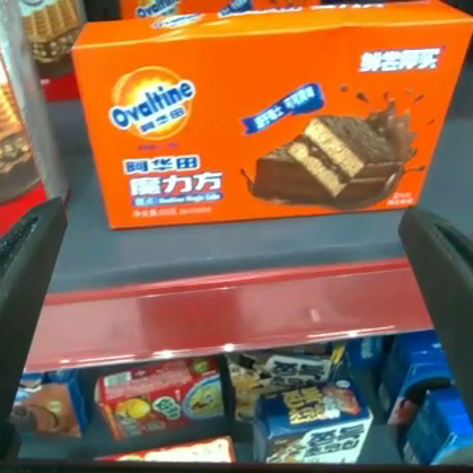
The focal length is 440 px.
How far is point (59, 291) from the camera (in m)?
0.219
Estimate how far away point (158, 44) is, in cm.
18.0
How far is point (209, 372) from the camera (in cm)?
53.0
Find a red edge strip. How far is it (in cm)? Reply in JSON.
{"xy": [267, 308], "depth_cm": 21.6}
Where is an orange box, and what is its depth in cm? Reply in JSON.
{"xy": [267, 112], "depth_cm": 20.3}
